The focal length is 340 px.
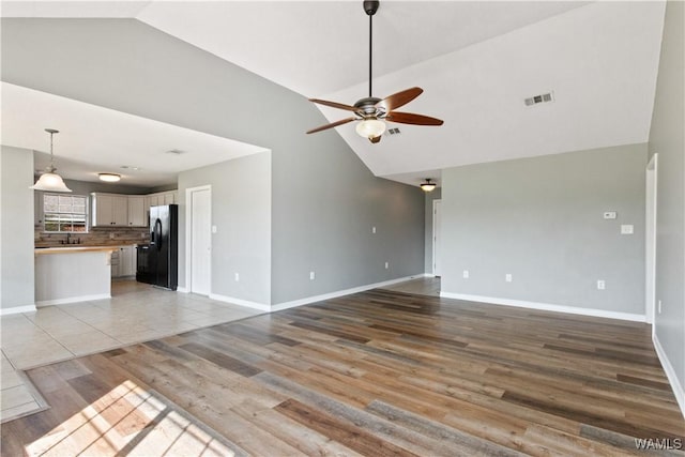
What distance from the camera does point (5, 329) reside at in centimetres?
409

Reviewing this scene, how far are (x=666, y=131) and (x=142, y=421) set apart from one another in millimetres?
4842

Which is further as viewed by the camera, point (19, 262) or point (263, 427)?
point (19, 262)

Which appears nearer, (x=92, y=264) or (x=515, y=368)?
(x=515, y=368)

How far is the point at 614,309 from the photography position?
15.9ft

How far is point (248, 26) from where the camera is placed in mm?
3518

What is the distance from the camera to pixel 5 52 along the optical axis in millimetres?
2797

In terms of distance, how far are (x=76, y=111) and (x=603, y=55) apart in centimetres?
555

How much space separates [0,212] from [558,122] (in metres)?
7.84

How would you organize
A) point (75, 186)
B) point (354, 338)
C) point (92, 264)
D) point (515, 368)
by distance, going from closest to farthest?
point (515, 368), point (354, 338), point (92, 264), point (75, 186)

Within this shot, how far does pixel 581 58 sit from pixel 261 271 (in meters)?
4.83

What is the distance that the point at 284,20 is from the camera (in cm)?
342

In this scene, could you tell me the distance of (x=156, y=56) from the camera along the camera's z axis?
360 cm

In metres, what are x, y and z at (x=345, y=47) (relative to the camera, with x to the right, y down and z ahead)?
(0.03, -2.05, 3.86)

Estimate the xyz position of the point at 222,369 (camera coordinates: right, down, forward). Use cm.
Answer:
(-105, 124, 299)

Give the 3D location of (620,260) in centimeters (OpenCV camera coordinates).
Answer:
(393, 45, 482)

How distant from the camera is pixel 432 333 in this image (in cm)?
408

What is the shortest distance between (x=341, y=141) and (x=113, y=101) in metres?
3.76

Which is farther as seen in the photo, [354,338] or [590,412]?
[354,338]

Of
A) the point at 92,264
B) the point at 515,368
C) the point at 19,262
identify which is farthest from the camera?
the point at 92,264

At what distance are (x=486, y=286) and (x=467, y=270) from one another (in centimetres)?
42

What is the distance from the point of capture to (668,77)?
306cm

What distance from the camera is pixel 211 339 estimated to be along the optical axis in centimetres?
379
